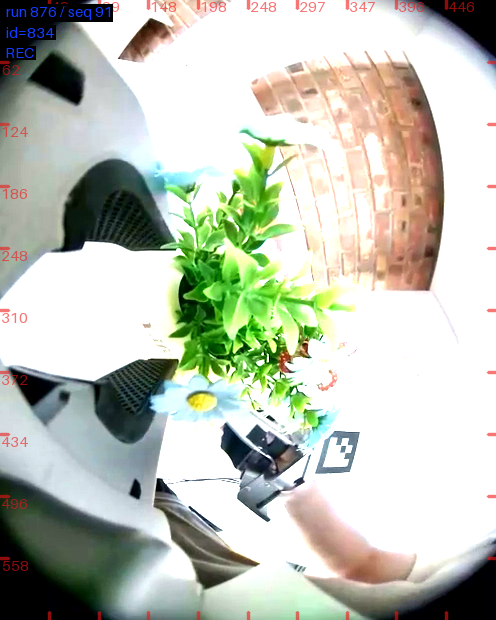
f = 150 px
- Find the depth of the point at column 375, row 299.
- roughly 39.8 centimeters
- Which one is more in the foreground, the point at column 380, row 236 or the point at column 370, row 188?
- the point at column 370, row 188
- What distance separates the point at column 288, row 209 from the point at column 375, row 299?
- roughly 38.7 centimeters
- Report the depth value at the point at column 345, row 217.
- roughly 38.4 centimeters
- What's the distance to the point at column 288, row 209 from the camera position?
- roughly 37.0 centimeters
